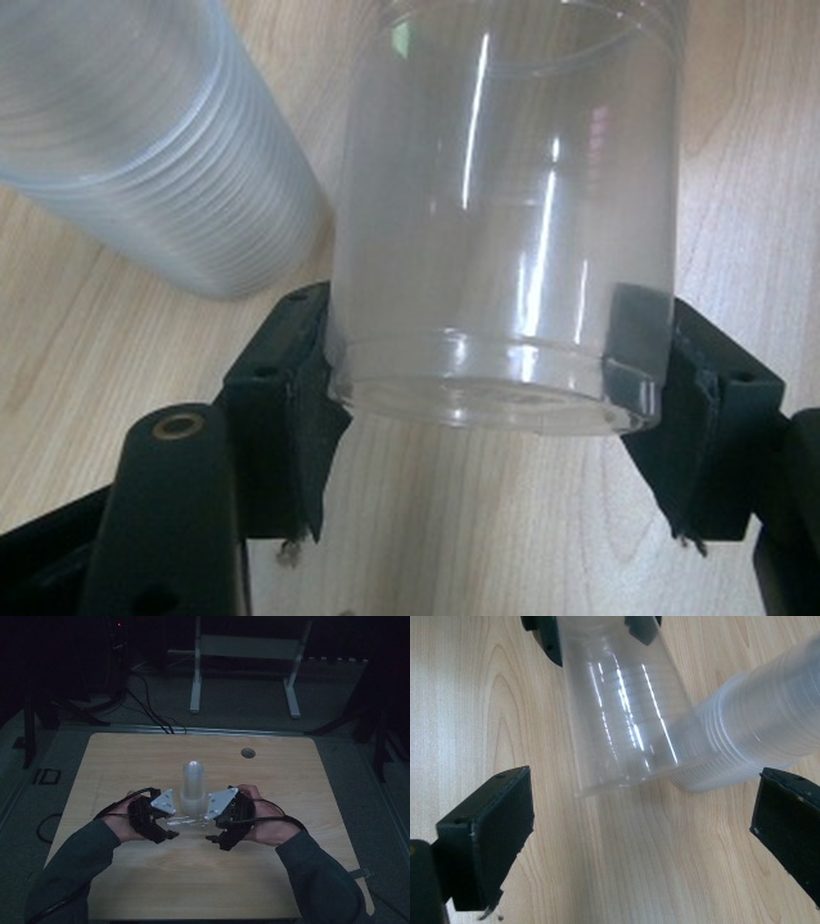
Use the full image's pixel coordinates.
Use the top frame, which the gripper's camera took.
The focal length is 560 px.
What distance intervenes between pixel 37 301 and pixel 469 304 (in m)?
0.21

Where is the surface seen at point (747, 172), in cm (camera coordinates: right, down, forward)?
(12.6, -5.0, 20.3)

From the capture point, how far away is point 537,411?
81 millimetres

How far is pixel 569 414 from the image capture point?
0.08 meters

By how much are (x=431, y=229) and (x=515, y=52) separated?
27 millimetres

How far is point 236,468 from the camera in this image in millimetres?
76

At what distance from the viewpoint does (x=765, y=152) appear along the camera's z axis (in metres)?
0.20

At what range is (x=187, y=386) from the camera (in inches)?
8.10

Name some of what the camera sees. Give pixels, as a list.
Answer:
- clear plastic cup (511, 216)

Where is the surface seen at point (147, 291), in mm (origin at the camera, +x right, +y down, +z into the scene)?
(-102, -6, 218)

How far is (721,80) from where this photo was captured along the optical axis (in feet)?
0.70

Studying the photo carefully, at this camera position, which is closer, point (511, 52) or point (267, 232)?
point (511, 52)

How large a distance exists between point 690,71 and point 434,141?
19.0cm

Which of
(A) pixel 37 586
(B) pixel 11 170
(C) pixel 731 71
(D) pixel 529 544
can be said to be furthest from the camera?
(C) pixel 731 71

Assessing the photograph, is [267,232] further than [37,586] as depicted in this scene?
Yes

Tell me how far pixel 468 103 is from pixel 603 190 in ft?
0.07

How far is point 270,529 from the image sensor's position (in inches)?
3.14

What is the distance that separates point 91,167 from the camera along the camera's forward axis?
0.12 m
